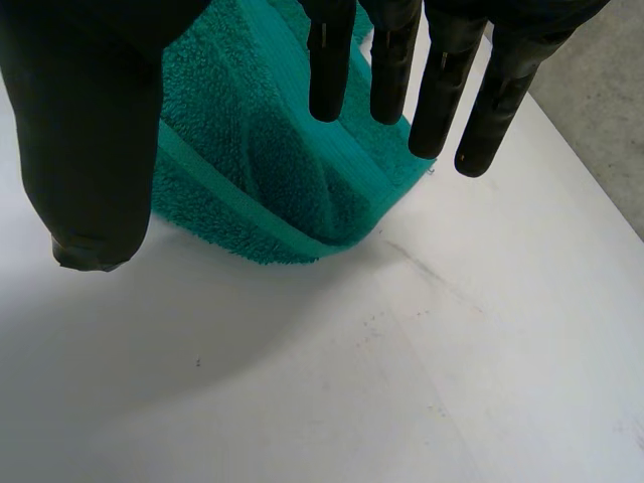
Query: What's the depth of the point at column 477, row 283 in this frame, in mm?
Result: 252 millimeters.
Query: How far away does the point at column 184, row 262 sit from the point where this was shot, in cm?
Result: 14.8 centimeters.
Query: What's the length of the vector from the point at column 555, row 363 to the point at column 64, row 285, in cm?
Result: 27.8 centimeters.
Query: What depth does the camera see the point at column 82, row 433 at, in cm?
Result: 10.6 centimeters.
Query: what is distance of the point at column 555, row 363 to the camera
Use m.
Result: 0.256 meters.
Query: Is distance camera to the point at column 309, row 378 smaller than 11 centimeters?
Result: No.
